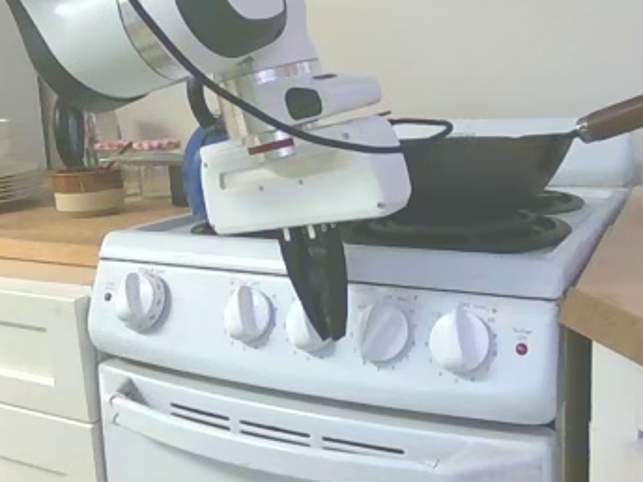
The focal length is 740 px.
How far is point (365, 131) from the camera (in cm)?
53.0
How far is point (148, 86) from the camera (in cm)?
51.6
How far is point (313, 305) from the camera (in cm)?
60.7
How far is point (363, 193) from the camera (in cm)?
53.8
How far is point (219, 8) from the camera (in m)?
0.467
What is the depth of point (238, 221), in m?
0.630
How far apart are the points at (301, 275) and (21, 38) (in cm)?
27.7
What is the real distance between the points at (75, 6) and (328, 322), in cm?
30.6
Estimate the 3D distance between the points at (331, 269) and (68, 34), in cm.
26.4
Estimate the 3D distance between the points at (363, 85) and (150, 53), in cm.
15.7
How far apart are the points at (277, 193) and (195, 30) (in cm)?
17.1
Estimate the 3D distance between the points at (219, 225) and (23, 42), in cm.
22.2
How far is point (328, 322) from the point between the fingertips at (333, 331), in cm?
1.8
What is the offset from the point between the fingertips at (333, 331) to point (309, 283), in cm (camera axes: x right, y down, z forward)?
-2.0, -4.2, -1.0
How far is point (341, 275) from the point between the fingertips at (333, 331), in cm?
5.0
